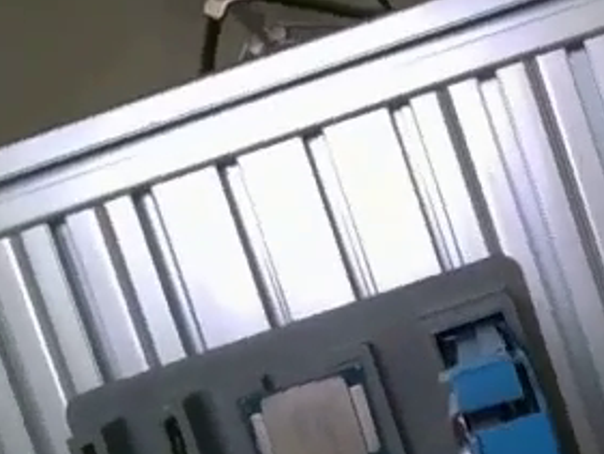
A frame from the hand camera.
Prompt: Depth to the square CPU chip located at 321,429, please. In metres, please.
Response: 0.350m

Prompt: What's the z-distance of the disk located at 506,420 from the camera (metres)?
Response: 0.208m

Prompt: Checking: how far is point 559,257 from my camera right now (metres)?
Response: 0.356m

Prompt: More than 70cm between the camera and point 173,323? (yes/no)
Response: no

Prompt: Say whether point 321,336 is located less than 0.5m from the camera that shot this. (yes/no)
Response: yes

